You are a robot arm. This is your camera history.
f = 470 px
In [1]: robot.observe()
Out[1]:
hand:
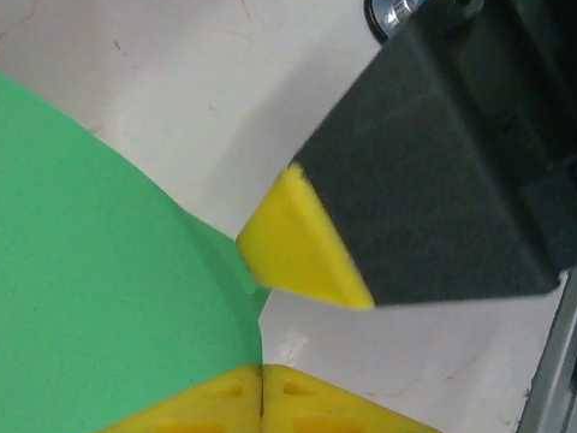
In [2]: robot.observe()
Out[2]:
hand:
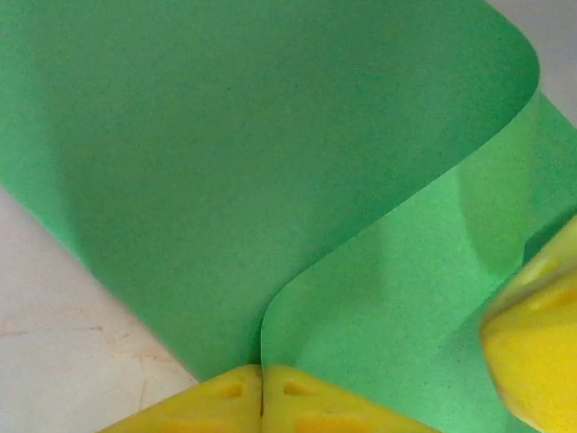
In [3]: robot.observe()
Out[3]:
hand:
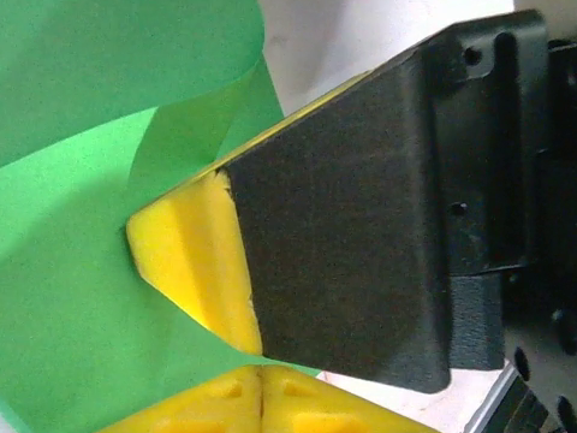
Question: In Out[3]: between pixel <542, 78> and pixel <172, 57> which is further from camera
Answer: The more distant is pixel <172, 57>.

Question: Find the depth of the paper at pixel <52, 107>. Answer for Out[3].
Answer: 92 mm, roughly.

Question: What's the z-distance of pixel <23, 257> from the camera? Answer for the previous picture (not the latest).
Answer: The camera is 80 mm from pixel <23, 257>.

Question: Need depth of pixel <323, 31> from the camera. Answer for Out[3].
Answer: I'd estimate 143 mm.

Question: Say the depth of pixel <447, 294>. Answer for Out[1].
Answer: Looks like 96 mm.

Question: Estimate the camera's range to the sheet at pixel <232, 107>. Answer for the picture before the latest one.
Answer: It's roughly 91 mm from the lens.

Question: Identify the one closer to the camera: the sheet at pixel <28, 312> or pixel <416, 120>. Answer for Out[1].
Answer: Pixel <416, 120> sits closer.

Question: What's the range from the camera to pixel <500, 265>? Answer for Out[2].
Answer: 111 mm, roughly.

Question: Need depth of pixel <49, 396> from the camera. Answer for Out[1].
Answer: Roughly 137 mm from the viewpoint.

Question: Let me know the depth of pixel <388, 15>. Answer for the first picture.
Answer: The depth is 238 mm.

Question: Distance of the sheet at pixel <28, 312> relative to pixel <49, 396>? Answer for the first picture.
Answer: Just about 26 mm.

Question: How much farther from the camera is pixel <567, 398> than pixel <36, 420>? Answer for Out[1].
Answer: Estimated 115 mm.

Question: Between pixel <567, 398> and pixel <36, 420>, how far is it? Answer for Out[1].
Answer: ~247 mm

